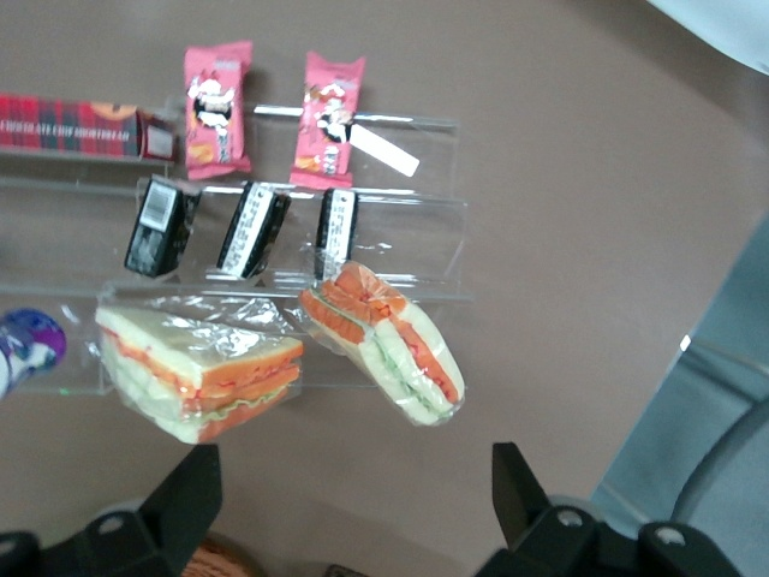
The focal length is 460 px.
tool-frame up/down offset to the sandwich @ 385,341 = 8 mm up
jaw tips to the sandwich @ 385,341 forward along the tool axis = 115 mm
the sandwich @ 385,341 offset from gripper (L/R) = 6 mm right
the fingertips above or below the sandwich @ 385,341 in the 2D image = below
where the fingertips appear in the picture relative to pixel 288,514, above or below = above
